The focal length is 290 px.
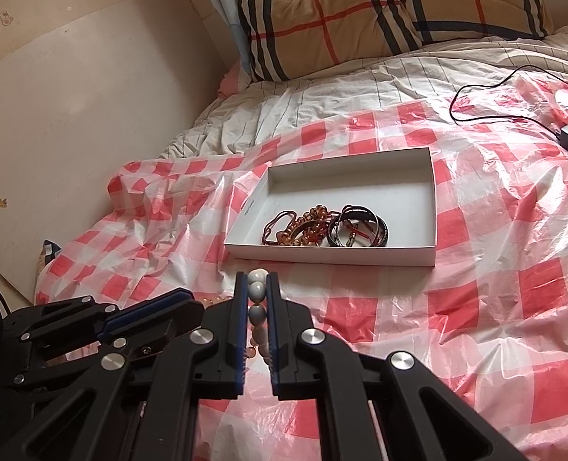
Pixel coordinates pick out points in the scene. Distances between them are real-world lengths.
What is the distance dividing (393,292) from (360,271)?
50 mm

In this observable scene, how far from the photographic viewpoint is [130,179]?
2.270 feet

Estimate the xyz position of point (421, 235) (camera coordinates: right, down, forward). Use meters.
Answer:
(0.170, 0.008, 0.326)

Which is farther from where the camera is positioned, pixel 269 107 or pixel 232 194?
pixel 269 107

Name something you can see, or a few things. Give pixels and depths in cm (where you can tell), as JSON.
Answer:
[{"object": "pale board", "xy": [47, 102], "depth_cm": 57.4}, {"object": "white bead bracelet", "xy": [257, 290]}, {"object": "shallow white box", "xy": [429, 203], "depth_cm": 35.1}]

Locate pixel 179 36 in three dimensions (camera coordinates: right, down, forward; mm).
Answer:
(-448, -856, 988)

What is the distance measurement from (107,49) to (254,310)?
1092 millimetres

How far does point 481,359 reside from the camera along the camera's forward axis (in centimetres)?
18.7

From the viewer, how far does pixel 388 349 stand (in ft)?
0.803

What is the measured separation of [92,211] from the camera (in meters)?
0.753

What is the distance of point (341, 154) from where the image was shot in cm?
52.8

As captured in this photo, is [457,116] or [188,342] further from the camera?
[457,116]

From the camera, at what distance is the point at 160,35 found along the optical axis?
907 millimetres

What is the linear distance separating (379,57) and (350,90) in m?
0.214

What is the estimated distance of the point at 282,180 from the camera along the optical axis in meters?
0.519

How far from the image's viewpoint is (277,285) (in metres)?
0.111

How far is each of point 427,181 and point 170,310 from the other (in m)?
0.377

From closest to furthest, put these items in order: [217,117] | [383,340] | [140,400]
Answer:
[140,400] < [383,340] < [217,117]
